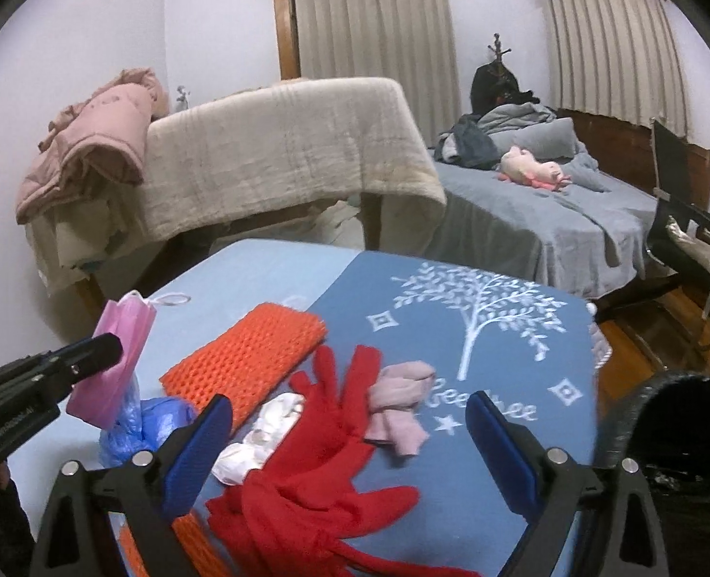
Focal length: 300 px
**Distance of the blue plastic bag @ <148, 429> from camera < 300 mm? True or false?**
True.

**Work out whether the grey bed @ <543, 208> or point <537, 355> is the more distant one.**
The grey bed @ <543, 208>.

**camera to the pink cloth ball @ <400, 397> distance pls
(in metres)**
0.179 m.

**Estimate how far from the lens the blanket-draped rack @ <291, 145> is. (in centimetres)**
55.4 cm.

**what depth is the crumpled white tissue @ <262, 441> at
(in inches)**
6.0 in.

